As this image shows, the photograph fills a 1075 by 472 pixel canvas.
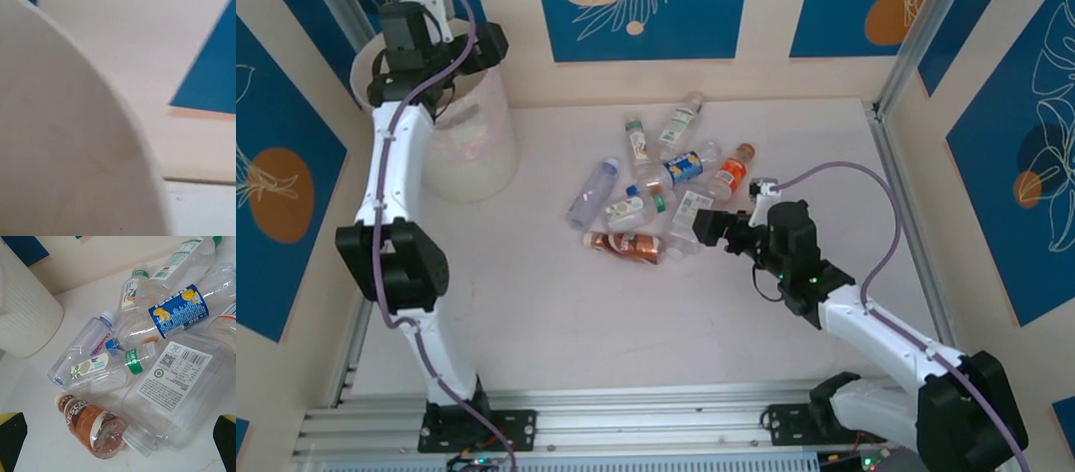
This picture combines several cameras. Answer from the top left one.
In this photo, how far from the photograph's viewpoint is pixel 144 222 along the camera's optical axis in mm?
155

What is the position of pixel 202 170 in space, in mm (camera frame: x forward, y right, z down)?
(496, 97, 60)

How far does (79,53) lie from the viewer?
0.172 meters

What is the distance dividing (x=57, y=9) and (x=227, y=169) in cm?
29.3

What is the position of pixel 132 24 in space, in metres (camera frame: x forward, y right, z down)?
(0.305, 0.011, -0.066)

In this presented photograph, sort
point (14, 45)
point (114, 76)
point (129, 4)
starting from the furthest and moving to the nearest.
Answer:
point (114, 76)
point (129, 4)
point (14, 45)

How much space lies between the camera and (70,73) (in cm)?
17.8

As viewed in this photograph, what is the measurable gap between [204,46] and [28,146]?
0.550ft

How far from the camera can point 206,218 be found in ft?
1.574

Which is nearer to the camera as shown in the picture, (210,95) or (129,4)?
(129,4)

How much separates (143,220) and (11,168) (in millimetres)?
97

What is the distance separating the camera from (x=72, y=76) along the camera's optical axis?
177 mm

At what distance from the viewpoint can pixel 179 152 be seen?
46.0 cm

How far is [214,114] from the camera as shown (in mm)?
401

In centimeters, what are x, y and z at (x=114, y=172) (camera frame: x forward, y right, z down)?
(17.0, -0.1, 2.1)

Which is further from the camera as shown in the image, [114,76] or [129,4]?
[114,76]

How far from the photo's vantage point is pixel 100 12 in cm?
29.7

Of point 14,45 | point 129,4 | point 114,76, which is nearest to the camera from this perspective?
point 14,45

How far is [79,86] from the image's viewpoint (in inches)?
6.92

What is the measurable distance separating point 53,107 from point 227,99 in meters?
0.229

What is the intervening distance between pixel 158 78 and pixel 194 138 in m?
0.106

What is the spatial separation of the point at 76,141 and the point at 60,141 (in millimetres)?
12

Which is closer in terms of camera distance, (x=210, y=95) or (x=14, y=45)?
(x=14, y=45)
